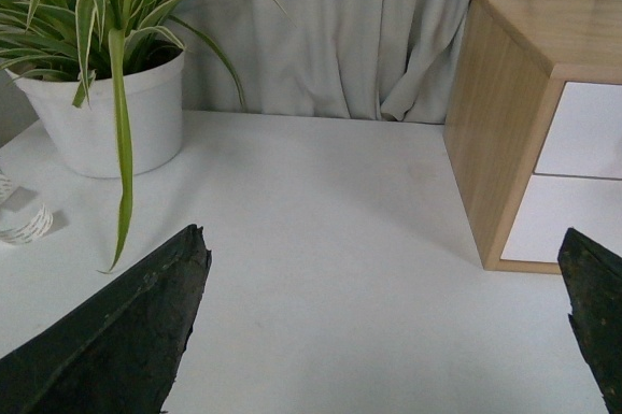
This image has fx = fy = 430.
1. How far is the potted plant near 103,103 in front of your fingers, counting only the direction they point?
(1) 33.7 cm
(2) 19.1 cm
1
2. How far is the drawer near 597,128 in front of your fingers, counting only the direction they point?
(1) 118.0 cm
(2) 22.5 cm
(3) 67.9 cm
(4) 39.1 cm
2
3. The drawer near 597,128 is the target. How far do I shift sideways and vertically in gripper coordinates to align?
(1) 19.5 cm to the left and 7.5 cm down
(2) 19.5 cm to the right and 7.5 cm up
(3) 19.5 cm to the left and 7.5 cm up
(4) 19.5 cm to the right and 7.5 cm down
4
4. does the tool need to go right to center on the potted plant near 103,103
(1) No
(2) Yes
1
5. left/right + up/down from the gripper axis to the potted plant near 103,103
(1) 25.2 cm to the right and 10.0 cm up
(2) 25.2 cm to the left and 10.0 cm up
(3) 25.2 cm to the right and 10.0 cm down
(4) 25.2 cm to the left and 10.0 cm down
4
